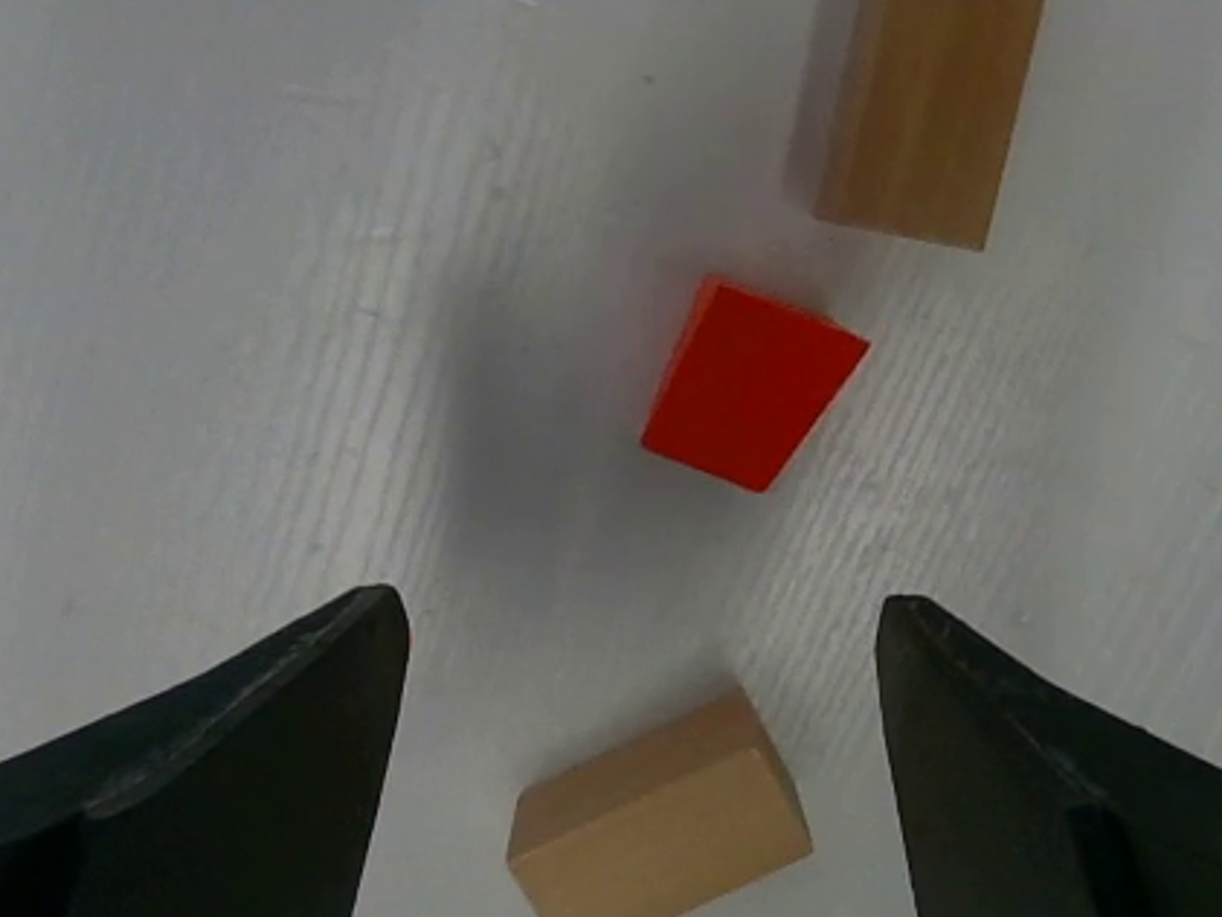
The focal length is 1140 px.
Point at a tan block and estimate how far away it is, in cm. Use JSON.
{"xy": [677, 816], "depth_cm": 19.9}
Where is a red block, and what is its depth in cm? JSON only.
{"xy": [756, 369], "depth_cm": 18.5}
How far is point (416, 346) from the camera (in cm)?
20.0
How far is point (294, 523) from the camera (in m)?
0.206
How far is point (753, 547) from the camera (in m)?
0.212
